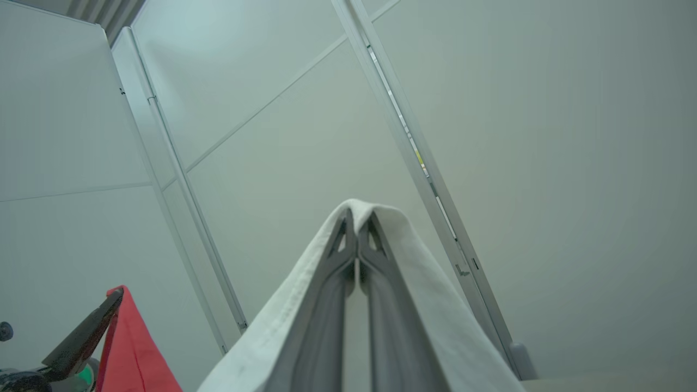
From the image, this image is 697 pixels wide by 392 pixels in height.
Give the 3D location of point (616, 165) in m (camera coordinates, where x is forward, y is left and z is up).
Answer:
(0.455, -0.476, 0.052)

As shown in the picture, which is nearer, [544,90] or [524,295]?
[544,90]

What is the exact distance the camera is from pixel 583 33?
44.4 centimetres

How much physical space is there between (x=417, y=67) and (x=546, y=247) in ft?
1.479

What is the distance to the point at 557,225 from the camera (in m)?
0.509

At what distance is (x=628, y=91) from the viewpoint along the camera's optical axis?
43.0 centimetres

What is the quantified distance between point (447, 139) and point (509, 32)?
22.3 centimetres

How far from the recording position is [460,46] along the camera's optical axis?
52.6 centimetres

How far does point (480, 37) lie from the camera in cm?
51.0

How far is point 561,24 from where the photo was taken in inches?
17.91

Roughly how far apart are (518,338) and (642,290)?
244 millimetres

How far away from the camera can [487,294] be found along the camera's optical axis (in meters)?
0.574

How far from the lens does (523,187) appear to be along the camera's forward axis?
52.1 centimetres

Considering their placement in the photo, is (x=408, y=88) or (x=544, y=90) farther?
(x=408, y=88)

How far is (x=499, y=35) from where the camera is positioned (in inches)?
19.57

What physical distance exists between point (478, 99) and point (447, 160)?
0.435 feet

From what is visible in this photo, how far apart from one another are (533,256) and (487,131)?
270 millimetres

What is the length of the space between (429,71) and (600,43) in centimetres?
28.9

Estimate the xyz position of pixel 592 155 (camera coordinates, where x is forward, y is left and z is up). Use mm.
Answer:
(468, -442, 71)

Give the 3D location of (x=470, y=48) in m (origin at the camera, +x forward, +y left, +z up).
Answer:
(0.519, -0.242, 0.289)
